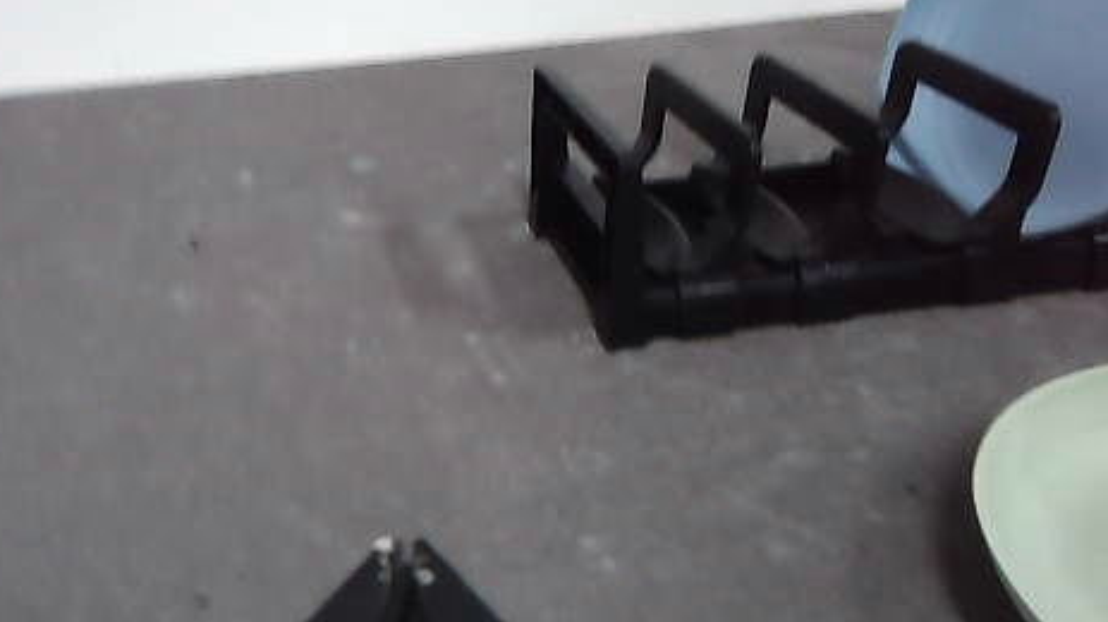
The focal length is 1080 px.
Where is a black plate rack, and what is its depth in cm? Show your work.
Pixel: (728, 247)
Opposite edges: (831, 92), (847, 314)
Span in the image = √((847 - 831)² + (314 - 92)²) = 223 px
Actual span ≈ 8.8 cm
Distance from the camera = focal length × actual span / span in the image = 1080 × 8.8 / 223 = 42.6 cm
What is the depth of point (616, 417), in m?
0.380
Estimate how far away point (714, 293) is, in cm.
42.0
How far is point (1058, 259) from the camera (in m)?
0.435
